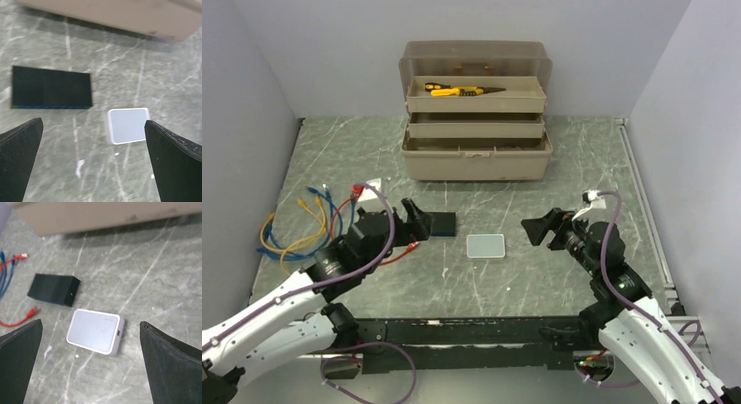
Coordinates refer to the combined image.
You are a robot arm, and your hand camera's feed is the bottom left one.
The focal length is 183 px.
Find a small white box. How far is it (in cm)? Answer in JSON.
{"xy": [94, 330], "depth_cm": 32.9}
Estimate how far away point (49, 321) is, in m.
0.432
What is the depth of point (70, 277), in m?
0.403
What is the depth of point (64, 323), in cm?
40.6
